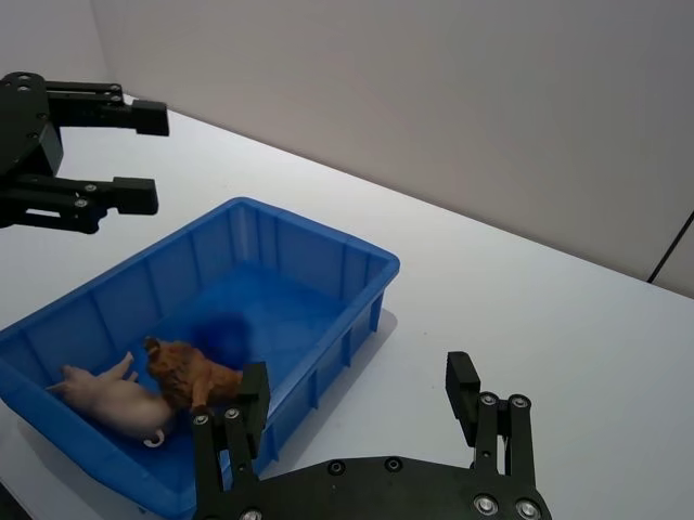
- I want the one farther from the camera, the surface at (188, 119) or the surface at (557, 300).
- the surface at (188, 119)
- I want the one farther from the camera, the surface at (555, 125) or the surface at (200, 322).
- the surface at (555, 125)
- I want the one farther from the camera, the surface at (459, 300) or the surface at (55, 195).
- the surface at (459, 300)
- Find the real distance, not the image one, between the surface at (557, 300) and the surface at (459, 300). Round it.
- about 10 cm
